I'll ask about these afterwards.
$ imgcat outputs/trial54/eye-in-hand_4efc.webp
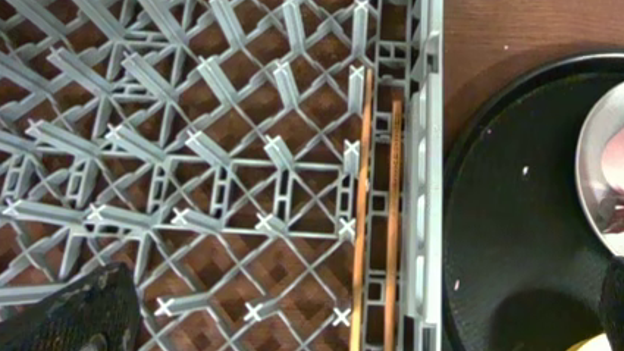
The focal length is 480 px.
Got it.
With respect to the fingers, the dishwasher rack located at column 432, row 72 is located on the right.
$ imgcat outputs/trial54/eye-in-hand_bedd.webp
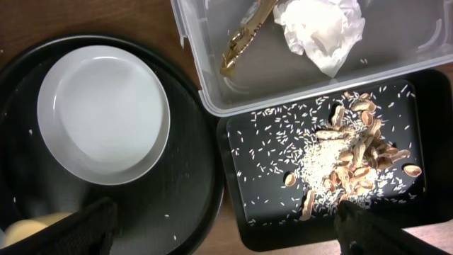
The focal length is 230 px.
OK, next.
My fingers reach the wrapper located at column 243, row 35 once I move 1 inch to the right, 2 inches up and 9 inches forward.
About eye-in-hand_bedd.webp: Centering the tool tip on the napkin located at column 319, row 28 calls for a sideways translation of 4 inches to the right.
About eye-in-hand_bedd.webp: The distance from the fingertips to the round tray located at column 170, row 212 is 11 inches.
